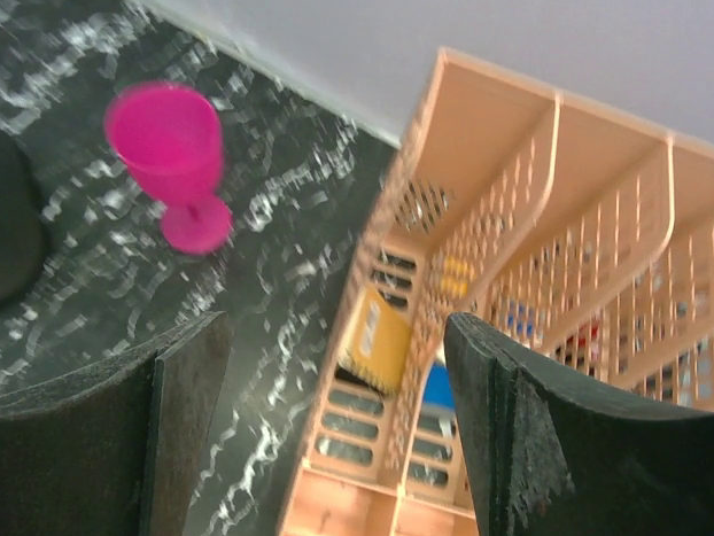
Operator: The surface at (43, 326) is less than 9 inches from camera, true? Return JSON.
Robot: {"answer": false}
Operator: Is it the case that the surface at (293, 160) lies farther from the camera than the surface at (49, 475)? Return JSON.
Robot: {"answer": true}
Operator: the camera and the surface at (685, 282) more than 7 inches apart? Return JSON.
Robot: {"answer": true}
